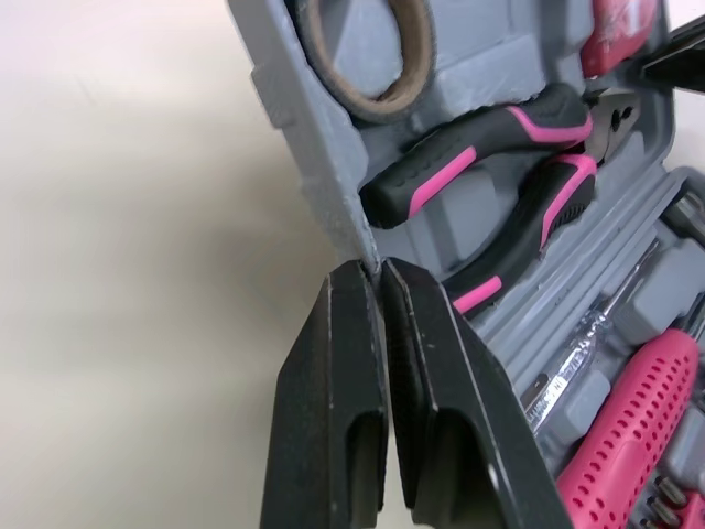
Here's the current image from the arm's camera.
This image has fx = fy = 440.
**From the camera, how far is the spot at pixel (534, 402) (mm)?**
roughly 136 mm

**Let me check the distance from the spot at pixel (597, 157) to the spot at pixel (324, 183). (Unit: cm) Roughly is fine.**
roughly 13 cm

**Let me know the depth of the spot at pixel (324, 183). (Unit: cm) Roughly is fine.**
roughly 10 cm

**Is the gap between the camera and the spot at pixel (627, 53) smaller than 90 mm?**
no

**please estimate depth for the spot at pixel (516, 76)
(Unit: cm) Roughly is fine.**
roughly 14 cm

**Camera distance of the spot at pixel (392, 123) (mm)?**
roughly 116 mm

